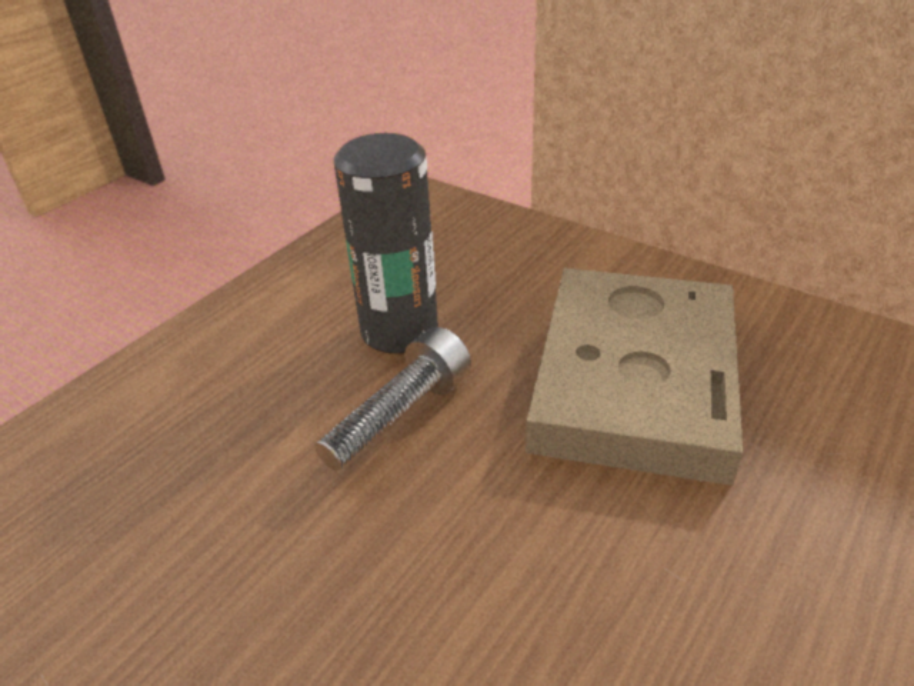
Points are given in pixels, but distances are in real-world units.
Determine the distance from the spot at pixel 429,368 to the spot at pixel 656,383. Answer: 13.2 cm.
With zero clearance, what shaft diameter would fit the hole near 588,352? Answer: 1.5 cm.
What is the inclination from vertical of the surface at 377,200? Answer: 0°.
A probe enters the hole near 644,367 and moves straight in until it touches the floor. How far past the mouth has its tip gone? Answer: 0.5 cm.
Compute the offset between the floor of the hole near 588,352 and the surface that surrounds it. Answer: 0.6 cm.
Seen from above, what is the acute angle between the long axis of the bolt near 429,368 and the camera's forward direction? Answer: 39°.
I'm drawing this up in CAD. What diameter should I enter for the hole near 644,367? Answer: 3.0 cm.
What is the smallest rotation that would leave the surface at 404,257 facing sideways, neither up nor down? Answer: 0°.
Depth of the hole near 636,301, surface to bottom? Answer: 0.6 cm.
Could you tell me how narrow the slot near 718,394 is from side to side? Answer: 0.8 cm.
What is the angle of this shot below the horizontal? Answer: 40°.
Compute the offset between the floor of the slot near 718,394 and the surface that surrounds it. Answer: 1.0 cm.
